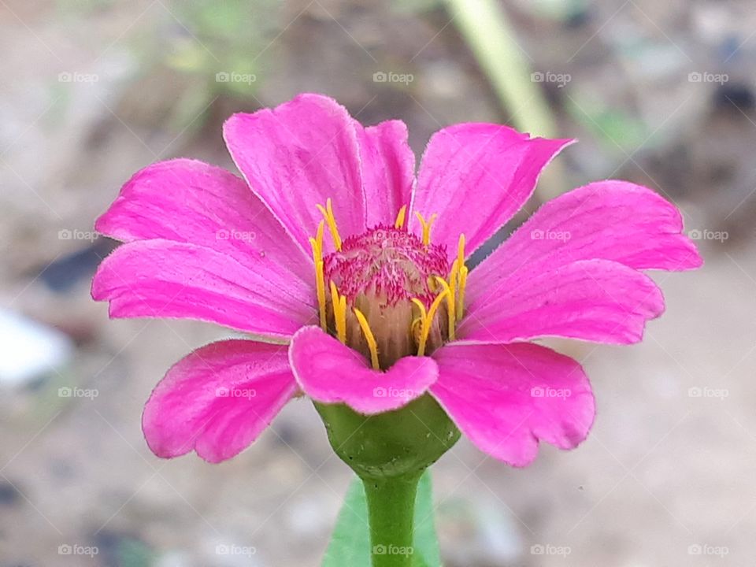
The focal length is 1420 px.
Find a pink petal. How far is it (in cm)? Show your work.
Pixel: (591, 236)
Opposite edges: (471, 272), (680, 217)
Size in pixels = √((680 − 471)² + (272 − 217)²) = 216 px
Physical size ≈ 2.1 cm
Distance = focal length × physical size ÷ size in pixels = 1420 × 2.1 ÷ 216 = 13.8 cm
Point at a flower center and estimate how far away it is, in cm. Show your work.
Pixel: (387, 289)
Opposite edges: (313, 253), (455, 324)
Size in pixels = √((455 − 313)² + (324 − 253)²) = 159 px
Physical size ≈ 1.5 cm
Distance = focal length × physical size ÷ size in pixels = 1420 × 1.5 ÷ 159 = 13.4 cm
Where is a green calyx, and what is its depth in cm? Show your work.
Pixel: (390, 438)
Opposite edges: (329, 438), (458, 438)
Size in pixels = 458 − 329 = 129 px
Physical size ≈ 1.1 cm
Distance = focal length × physical size ÷ size in pixels = 1420 × 1.1 ÷ 129 = 12.1 cm
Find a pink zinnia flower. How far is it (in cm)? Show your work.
Pixel: (380, 279)
Opposite edges: (97, 274), (697, 264)
Size in pixels = √((697 − 97)² + (274 − 264)²) = 600 px
Physical size ≈ 5.6 cm
Distance = focal length × physical size ÷ size in pixels = 1420 × 5.6 ÷ 600 = 13.3 cm
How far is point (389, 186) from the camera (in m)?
0.146
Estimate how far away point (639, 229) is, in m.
0.131
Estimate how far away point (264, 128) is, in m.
0.144
